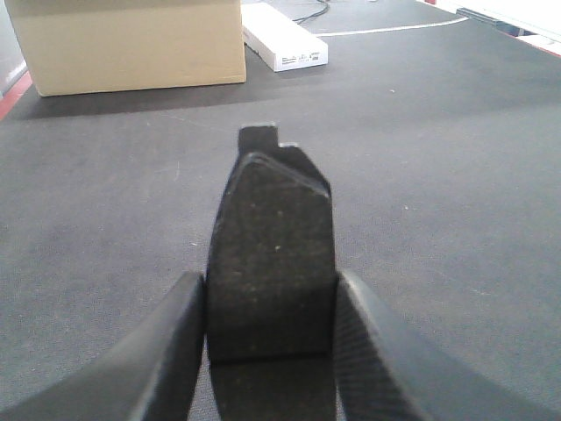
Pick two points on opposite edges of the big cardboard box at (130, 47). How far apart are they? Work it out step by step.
Actual size ≈ 44.7 cm
Opposite edges: (21, 47), (243, 47)
Size in pixels = 243 − 21 = 222 px
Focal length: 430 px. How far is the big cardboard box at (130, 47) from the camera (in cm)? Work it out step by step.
Distance = focal length × actual size / size in pixels = 430 × 44.7 / 222 = 86.6 cm
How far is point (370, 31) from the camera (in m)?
1.305
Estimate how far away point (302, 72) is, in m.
1.024
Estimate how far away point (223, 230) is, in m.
0.118
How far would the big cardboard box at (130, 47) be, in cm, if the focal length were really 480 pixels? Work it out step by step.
Distance = focal length × actual size / size in pixels = 480 × 44.7 / 222 = 96.6 cm
